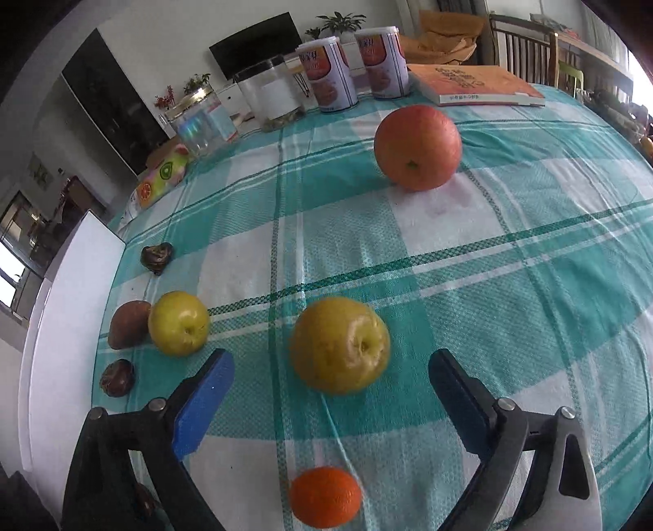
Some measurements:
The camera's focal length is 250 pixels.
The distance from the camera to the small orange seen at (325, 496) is eight centimetres.
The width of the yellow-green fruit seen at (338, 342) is five centimetres.
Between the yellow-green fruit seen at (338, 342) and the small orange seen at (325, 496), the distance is seven centimetres.
